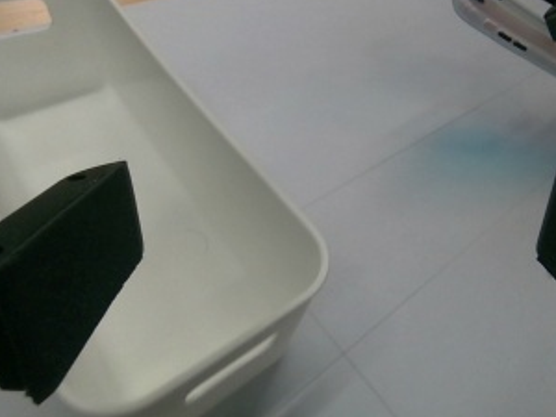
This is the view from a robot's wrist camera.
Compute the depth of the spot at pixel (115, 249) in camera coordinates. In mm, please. 82 millimeters
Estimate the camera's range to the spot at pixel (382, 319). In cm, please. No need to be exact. 24 centimeters
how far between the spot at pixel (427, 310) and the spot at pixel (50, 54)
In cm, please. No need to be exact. 31 centimeters
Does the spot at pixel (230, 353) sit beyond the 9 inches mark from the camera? no
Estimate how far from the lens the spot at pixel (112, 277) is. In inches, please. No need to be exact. 3 inches
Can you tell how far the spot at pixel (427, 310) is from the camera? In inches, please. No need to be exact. 10 inches
